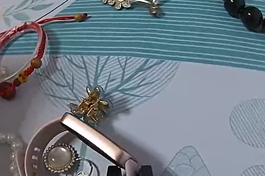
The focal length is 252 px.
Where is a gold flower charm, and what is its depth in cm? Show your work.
Location: (91, 107)
Edges: (83, 97), (102, 117)
Size in the image = sqrt((102 - 83)**2 + (117 - 97)**2) = 28 px
Actual size ~ 1.6 cm
Depth = focal length * actual size / size in the image = 252 * 1.6 / 28 = 14.4 cm
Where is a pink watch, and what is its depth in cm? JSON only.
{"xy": [97, 139], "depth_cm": 12.9}
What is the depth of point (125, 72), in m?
0.155
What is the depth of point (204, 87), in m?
0.141
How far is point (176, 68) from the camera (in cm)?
14.9
